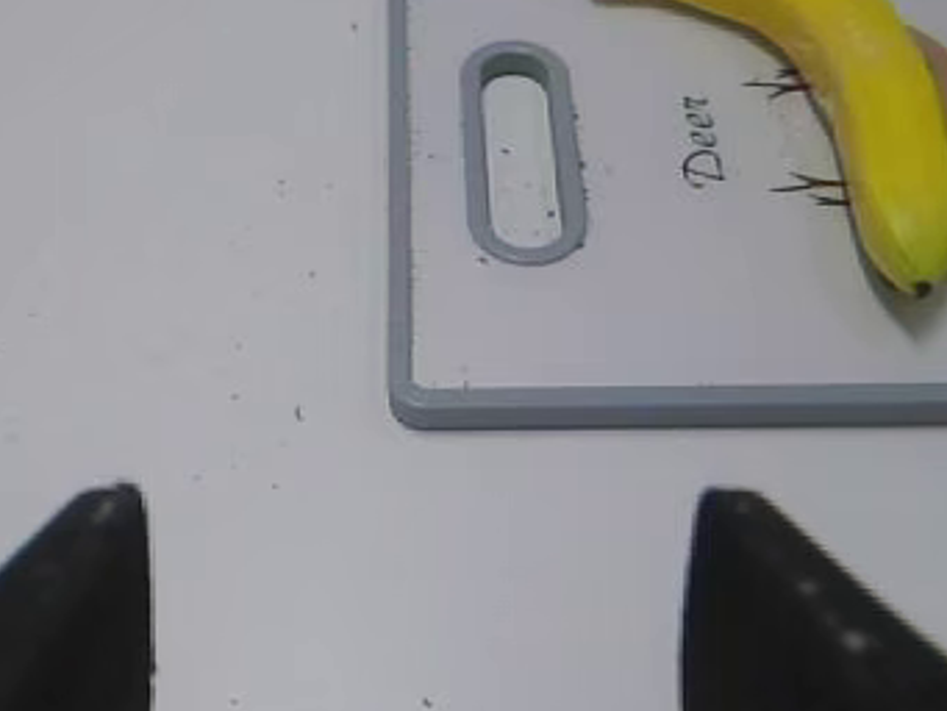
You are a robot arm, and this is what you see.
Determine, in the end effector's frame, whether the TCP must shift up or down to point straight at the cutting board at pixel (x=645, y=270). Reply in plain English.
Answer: For pointing at the cutting board at pixel (x=645, y=270), the required vertical shift in the end effector's frame is down.
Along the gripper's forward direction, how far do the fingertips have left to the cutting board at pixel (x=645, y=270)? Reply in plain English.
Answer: The approach-axis offset between the TCP and the cutting board at pixel (x=645, y=270) is 12.3 in.
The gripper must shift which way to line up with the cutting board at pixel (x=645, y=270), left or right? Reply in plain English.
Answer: To grasp the cutting board at pixel (x=645, y=270), the jaws have to slide right.
